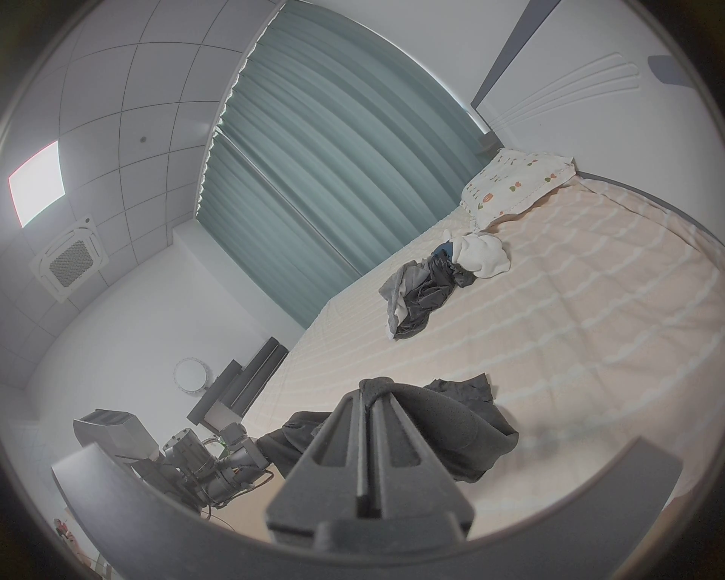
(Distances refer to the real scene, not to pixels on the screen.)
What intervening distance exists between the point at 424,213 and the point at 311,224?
115.6cm

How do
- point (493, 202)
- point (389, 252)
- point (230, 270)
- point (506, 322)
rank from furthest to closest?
point (230, 270)
point (389, 252)
point (493, 202)
point (506, 322)

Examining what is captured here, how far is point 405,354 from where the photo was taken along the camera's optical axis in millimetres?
512

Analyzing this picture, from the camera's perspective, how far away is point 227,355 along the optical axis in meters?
2.520

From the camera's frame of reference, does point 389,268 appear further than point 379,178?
No

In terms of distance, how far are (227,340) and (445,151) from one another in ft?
11.614

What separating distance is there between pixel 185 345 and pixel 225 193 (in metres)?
2.203

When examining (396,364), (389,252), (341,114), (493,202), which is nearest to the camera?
(396,364)

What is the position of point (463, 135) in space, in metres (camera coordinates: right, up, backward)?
(0.758, 1.147, -1.118)

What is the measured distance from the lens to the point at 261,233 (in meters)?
2.315

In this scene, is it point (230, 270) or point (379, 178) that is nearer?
point (379, 178)

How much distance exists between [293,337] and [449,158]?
3.076 metres

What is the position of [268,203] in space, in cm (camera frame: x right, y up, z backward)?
(-107.5, 99.4, -201.6)

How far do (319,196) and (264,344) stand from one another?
2385mm

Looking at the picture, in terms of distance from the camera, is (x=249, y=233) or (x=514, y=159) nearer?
(x=514, y=159)

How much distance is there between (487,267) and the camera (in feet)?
1.486

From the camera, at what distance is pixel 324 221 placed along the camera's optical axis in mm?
1938

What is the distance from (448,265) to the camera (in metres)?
0.544

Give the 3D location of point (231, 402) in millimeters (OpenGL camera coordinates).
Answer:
(-1690, -1456, -2045)

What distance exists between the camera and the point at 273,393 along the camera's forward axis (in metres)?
1.072

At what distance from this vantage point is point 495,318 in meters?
0.366

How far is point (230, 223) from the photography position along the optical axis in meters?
2.395

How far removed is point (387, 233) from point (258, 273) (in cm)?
210.9
